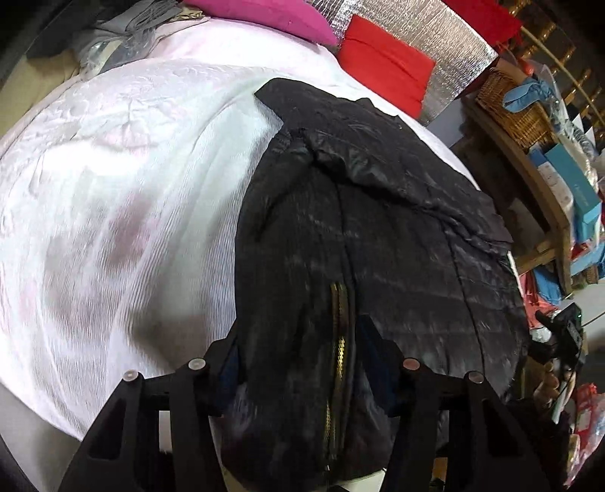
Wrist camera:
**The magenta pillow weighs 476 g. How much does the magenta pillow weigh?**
476 g

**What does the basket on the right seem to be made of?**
Woven wicker

**For the black jacket seen at (378, 235) and the spot at (295, 329), whose distance to the camera is larger?**
black jacket seen at (378, 235)

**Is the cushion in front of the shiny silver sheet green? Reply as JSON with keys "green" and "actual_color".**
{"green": false, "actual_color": "red"}

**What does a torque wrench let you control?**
It lets you control how tightly a bolt or nut is turned.

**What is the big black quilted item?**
A jacket

